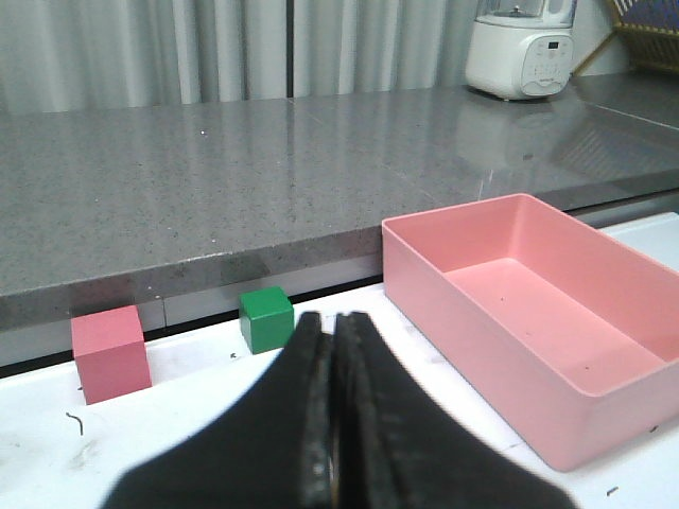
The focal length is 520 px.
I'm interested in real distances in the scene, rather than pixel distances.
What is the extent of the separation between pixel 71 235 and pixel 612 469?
58.3cm

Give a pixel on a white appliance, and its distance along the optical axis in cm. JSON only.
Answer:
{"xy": [524, 49], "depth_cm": 115.0}

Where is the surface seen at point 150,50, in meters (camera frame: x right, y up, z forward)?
(-0.380, 0.361, 1.048)

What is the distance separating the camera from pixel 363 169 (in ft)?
2.65

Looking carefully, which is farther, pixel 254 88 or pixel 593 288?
pixel 254 88

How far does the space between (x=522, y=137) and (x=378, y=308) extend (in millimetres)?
534

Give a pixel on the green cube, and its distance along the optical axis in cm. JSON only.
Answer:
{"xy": [265, 317], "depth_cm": 54.4}

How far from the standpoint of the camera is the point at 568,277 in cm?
68.1

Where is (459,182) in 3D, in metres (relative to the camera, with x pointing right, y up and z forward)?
(0.177, 0.071, 0.773)

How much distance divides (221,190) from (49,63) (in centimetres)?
51.4

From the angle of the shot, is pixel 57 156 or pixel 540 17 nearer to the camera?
pixel 57 156

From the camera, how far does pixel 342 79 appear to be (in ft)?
4.04

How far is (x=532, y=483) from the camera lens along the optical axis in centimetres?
6.0

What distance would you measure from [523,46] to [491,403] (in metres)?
0.90

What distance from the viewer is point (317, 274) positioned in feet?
2.09

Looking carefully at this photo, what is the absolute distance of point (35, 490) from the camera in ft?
1.36

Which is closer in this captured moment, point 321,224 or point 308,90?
point 321,224

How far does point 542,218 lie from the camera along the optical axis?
70.4 centimetres

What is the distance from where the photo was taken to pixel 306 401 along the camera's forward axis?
7.9 centimetres
